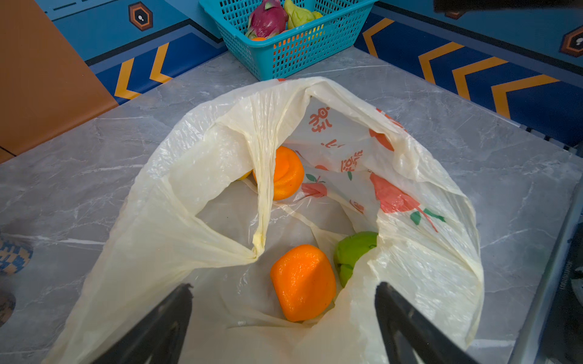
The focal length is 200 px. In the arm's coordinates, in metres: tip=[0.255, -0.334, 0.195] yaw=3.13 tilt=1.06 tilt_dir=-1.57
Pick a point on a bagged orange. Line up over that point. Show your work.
Bagged orange: at (303, 282)
Spot straight below the gripper: (285, 313)
Offset right in the picture ≈ 0.020 m
Offset up in the picture ≈ 0.026 m
Picture right, in the arm's axes = (cos(yaw), sin(yaw)) = (cos(3.13), sin(3.13)) = (-1.000, 0.012)
Picture up, in the arm's axes = (-sin(yaw), cos(yaw)) = (-0.012, -1.000)
Move = offset right * picture right + offset up * picture up = 0.020 * (-1.000, 0.012) + 0.026 * (-0.012, -1.000) = (-0.020, -0.026) m
New position = tip + move = (0.255, -0.334) + (-0.020, -0.026) = (0.235, -0.360) m
Distance to move = sqrt((-0.020)^2 + (-0.026)^2) = 0.033 m
Already lined up (within 0.02 m)? 0.033 >= 0.02, so no
